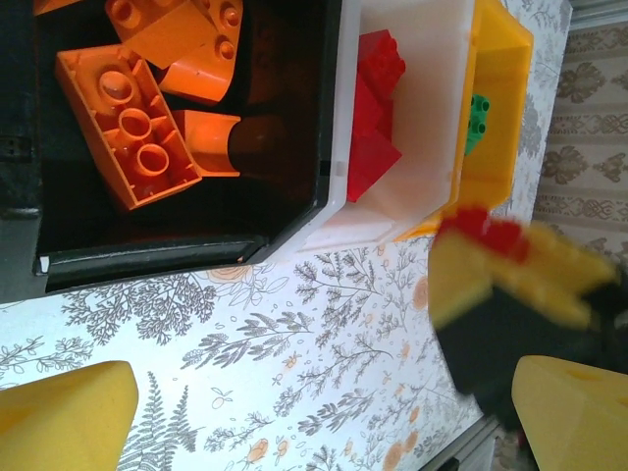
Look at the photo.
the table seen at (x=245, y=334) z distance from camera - 25.9 centimeters
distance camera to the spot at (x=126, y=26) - 14.3 centimeters
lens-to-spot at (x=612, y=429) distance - 6.3 centimeters
